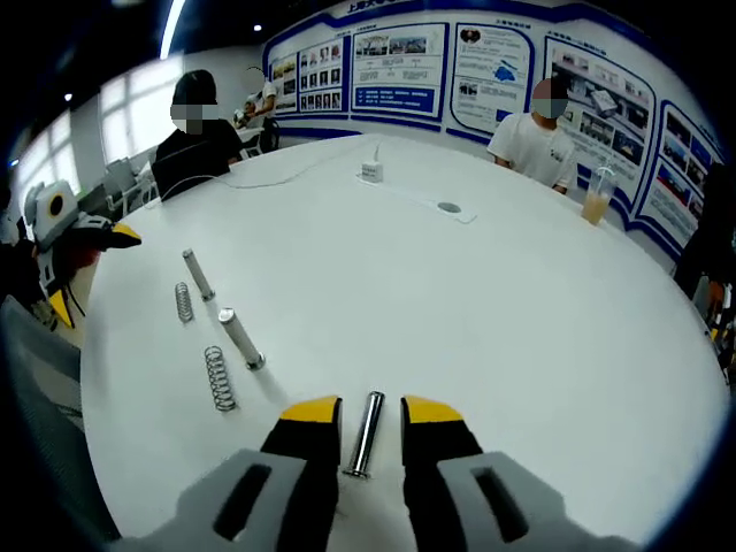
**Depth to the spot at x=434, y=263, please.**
0.265 meters

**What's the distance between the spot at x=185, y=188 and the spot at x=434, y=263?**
0.674 meters

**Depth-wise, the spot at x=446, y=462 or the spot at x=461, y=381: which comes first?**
the spot at x=446, y=462

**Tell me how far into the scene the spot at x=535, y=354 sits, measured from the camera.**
0.176 meters

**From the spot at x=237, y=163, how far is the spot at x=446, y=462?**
0.860 meters

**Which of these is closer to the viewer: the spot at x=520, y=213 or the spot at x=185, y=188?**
the spot at x=520, y=213

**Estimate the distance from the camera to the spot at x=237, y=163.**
0.631 meters

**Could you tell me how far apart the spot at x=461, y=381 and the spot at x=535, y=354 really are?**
0.082 meters

